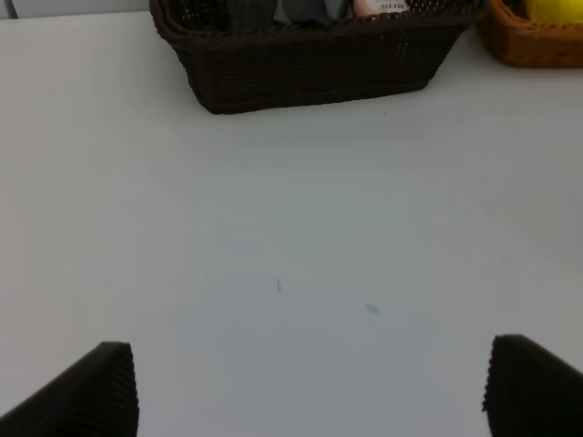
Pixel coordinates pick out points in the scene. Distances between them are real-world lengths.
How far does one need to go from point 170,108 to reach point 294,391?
0.30 meters

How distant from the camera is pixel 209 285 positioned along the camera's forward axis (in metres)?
0.42

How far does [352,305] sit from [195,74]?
9.46 inches

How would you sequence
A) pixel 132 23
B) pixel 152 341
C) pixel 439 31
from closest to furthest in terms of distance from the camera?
1. pixel 152 341
2. pixel 439 31
3. pixel 132 23

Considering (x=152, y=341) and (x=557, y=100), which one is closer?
(x=152, y=341)

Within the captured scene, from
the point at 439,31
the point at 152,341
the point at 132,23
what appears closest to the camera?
the point at 152,341

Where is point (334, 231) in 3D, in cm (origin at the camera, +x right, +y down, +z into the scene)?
(3.7, 1.4, 46.0)

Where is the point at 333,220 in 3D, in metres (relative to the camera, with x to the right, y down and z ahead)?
(0.037, 0.005, 0.466)

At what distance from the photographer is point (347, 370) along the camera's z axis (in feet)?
1.28

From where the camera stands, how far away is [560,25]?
1.838ft

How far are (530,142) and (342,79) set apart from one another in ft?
0.62

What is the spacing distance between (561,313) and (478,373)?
8.8cm

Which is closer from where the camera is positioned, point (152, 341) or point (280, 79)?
point (152, 341)

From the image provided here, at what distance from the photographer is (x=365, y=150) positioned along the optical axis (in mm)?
516

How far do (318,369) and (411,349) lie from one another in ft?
0.23

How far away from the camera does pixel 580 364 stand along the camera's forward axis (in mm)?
402

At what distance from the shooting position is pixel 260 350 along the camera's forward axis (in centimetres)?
39.5

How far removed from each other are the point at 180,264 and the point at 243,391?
0.370 feet

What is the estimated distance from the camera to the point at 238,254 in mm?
442

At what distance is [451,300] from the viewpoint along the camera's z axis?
1.399 feet

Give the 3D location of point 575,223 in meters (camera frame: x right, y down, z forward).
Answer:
(0.242, 0.007, 0.477)

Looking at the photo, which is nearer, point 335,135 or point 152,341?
point 152,341

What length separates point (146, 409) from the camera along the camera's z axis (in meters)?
0.36
